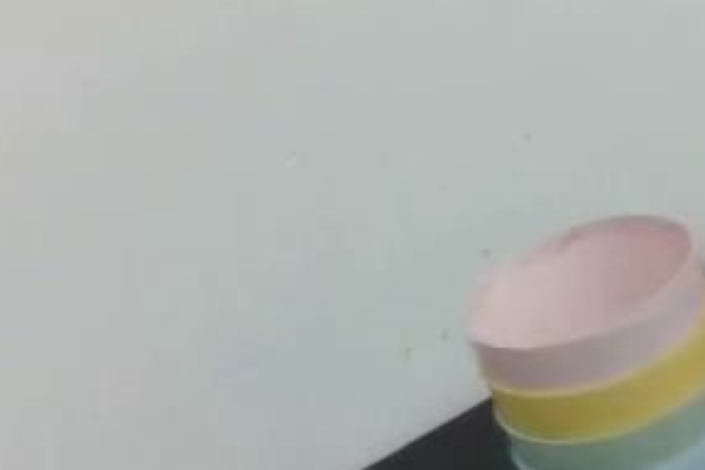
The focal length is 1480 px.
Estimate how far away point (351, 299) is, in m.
0.67
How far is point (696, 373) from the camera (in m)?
0.44
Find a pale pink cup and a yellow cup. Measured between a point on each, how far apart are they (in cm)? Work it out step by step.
Pale pink cup: at (605, 297), depth ≈ 47.4 cm
Yellow cup: at (564, 414), depth ≈ 45.0 cm
Difference across the image ≈ 3.8 cm
Depth difference = 47.4 − 45.0 = 2.4 cm
Distance = √(difference across the image² + depth difference²) = √(3.8² + 2.4²) = 4.5 cm
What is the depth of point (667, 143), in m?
0.72
